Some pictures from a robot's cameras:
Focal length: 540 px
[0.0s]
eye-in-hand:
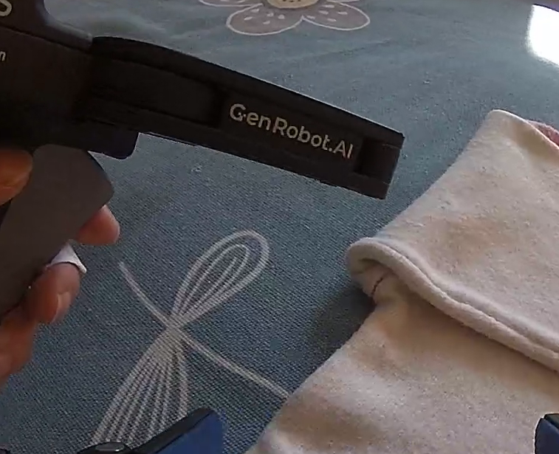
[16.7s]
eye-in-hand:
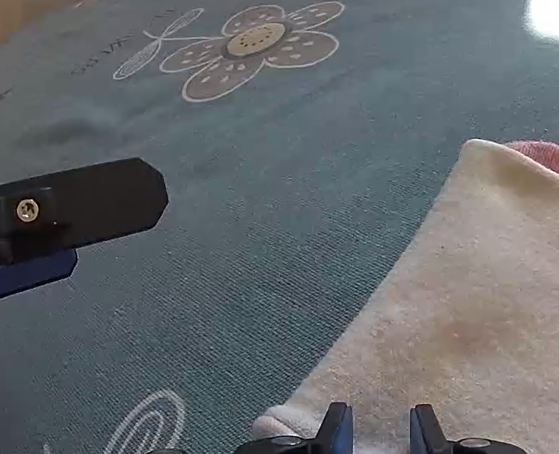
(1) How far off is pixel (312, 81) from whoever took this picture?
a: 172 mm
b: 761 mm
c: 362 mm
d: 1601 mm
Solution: c
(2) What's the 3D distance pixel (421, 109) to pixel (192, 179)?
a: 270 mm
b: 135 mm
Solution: b
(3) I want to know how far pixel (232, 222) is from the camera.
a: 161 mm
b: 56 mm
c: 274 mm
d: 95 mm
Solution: c
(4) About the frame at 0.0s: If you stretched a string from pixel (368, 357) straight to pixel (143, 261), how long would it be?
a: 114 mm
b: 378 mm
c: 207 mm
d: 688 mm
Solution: a
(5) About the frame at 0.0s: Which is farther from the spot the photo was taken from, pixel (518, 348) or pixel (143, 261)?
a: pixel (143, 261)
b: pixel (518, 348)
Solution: a
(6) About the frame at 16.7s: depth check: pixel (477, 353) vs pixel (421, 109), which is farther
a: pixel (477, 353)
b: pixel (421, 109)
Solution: b
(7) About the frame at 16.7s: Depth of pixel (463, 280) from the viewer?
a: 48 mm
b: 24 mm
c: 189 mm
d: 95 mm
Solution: c
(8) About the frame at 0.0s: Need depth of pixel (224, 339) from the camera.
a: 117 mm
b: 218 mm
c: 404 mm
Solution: b
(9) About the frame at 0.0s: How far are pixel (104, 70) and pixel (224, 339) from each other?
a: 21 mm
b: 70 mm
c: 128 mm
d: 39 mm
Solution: c
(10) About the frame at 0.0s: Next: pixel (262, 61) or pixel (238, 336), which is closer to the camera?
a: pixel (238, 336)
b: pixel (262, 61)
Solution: a
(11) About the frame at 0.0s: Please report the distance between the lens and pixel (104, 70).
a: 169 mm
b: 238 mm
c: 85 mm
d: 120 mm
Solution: d
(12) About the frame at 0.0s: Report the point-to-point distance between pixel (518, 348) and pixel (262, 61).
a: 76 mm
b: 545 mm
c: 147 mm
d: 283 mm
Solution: d
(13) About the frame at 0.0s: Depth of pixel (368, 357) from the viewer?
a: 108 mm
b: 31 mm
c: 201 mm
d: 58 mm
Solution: c
